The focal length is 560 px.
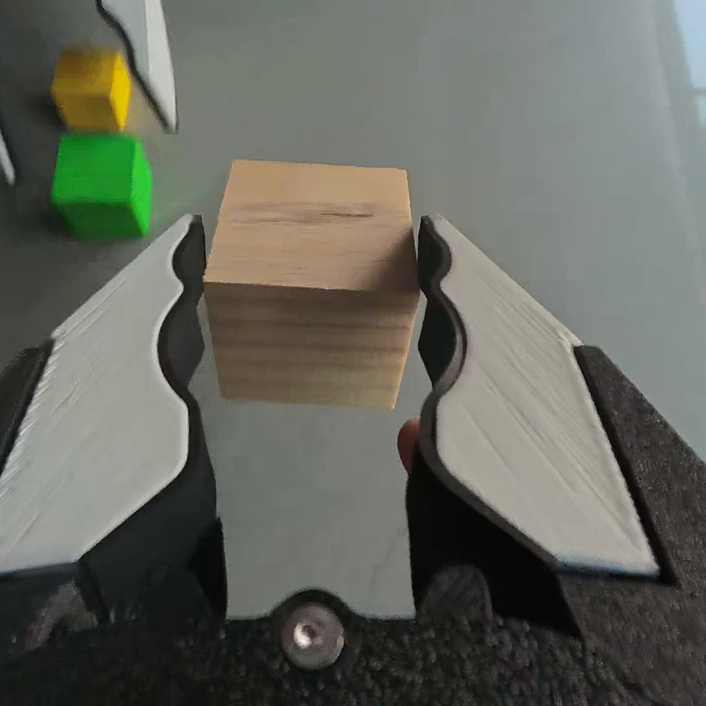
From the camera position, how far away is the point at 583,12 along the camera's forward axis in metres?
0.292

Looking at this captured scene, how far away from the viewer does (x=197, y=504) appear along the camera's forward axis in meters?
0.074

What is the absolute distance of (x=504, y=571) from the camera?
0.071 metres

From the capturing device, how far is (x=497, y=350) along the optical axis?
0.308ft

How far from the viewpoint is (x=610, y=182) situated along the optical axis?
0.271m

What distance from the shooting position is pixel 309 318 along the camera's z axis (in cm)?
13.6

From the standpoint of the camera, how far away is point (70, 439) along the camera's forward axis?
0.248 feet

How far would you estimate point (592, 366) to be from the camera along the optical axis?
9.2 cm
